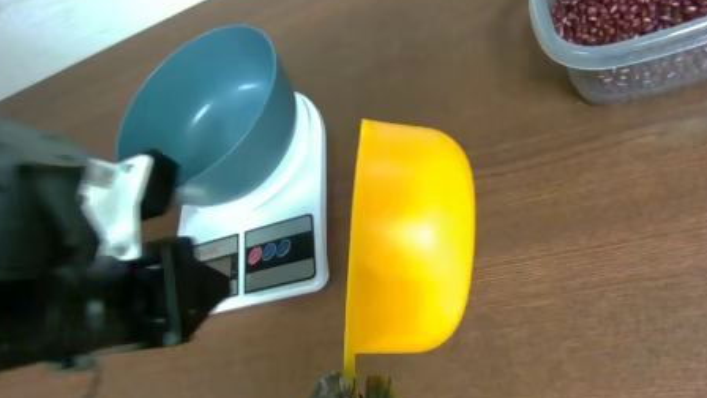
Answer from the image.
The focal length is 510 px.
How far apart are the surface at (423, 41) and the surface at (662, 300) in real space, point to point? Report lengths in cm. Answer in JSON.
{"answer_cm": 31}
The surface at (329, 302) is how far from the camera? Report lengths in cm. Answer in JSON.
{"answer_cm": 40}
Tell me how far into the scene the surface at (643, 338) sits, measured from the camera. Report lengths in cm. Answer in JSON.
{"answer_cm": 29}
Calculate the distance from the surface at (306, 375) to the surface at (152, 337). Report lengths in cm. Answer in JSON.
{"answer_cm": 12}
